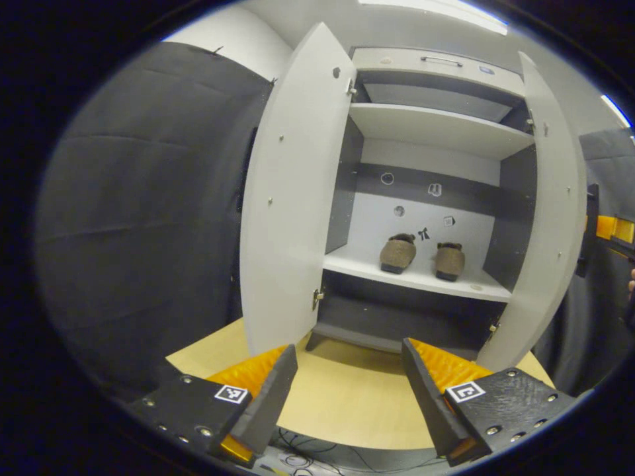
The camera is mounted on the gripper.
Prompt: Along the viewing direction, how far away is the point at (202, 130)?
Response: About 76.6 cm.

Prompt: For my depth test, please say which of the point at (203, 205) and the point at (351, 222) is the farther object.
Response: The point at (203, 205) sits farther back.

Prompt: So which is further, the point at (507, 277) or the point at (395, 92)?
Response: The point at (395, 92) sits farther back.

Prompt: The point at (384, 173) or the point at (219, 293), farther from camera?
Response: The point at (219, 293) is more distant.

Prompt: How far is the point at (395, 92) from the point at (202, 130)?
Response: Approximately 84.1 cm.

